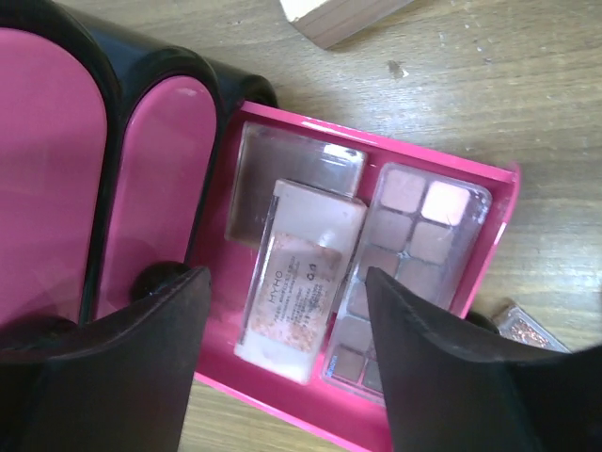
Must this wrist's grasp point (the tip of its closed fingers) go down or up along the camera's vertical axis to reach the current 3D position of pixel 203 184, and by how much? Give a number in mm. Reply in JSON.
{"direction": "up", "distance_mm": 41}

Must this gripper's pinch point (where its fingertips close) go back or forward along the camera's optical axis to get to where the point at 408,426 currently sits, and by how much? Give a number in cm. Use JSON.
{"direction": "back", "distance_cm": 5.8}

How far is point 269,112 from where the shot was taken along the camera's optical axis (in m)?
0.178

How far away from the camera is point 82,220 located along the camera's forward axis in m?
0.116

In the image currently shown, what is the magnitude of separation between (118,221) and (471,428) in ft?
0.401

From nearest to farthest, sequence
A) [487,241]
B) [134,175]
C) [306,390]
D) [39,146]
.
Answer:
1. [39,146]
2. [134,175]
3. [487,241]
4. [306,390]

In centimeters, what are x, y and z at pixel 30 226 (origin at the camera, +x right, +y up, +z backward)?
(-7.6, 0.1, -10.1)

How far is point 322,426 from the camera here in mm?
217

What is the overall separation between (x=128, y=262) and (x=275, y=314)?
8.4 cm

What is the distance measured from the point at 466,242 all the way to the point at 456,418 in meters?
0.125

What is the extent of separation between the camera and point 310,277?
19.1 centimetres

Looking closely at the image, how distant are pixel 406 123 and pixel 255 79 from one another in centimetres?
8.4

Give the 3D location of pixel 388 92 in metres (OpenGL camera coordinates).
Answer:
(0.046, 0.075, -0.200)

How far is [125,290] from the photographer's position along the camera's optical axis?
0.149 meters

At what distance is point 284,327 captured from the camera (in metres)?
0.200

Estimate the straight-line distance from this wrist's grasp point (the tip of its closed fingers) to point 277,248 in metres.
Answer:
0.047

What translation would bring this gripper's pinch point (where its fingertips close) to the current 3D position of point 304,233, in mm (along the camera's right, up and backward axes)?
(7, 17, -40)

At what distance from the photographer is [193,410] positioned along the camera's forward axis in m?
0.303

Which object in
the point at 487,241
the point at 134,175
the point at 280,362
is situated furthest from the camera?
the point at 280,362

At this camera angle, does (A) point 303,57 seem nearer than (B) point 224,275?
Yes

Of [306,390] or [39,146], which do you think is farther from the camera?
[306,390]

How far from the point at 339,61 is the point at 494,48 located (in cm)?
7.9

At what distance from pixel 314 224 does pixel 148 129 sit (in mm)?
91

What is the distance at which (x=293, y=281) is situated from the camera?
0.637 ft

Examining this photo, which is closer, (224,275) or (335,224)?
(335,224)

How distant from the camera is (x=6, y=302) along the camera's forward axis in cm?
10.4

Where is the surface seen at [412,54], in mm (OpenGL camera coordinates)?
(57, 92, -192)
